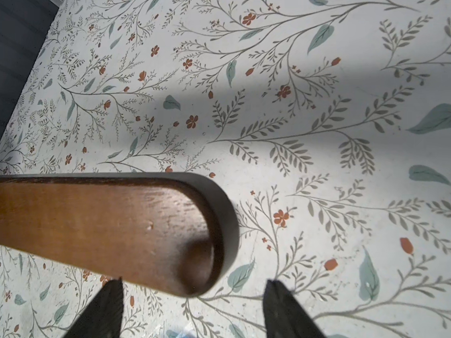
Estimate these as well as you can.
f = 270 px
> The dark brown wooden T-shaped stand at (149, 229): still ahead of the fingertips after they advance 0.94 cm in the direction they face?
Yep
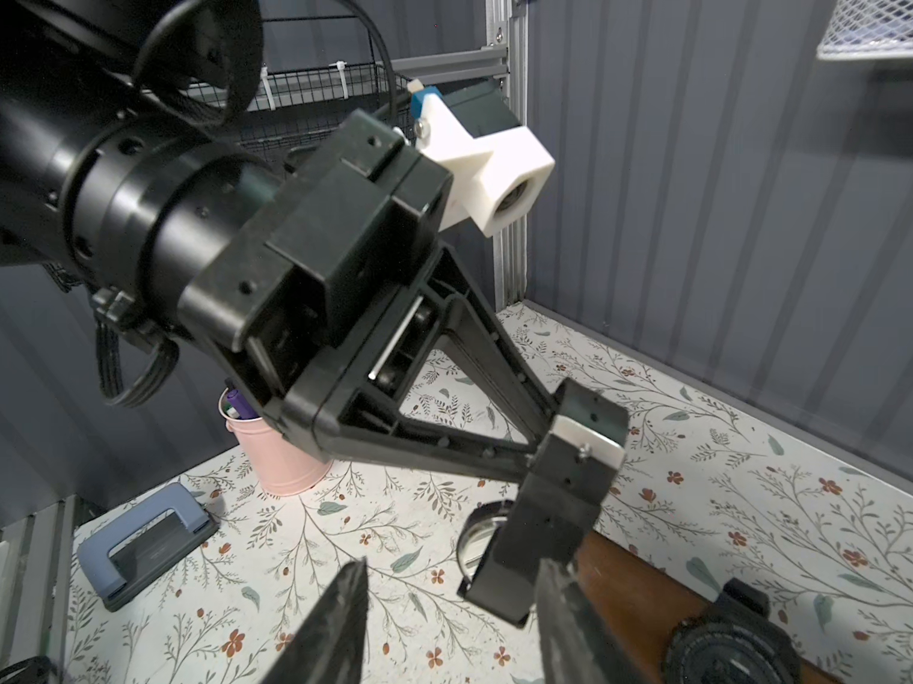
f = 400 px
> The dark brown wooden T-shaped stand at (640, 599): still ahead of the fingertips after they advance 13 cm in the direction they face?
Nope
